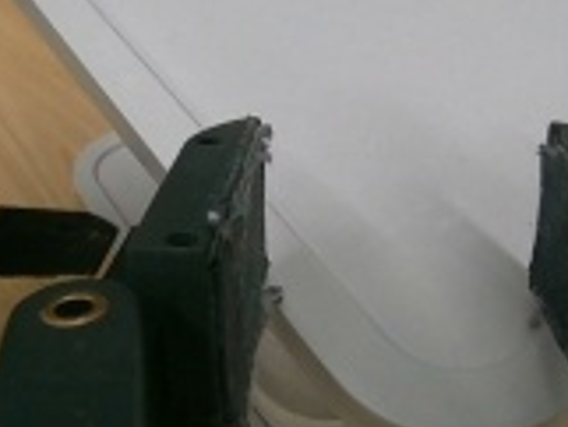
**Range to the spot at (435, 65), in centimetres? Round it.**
The depth is 14 centimetres.

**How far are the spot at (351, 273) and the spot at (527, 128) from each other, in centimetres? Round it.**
It comes to 4 centimetres.

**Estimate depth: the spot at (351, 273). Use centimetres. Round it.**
The camera is 11 centimetres from the spot at (351, 273).

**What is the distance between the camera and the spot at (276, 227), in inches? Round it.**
Maybe 5 inches.

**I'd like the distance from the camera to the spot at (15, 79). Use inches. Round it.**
Depth: 16 inches.

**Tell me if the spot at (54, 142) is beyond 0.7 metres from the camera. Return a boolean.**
false

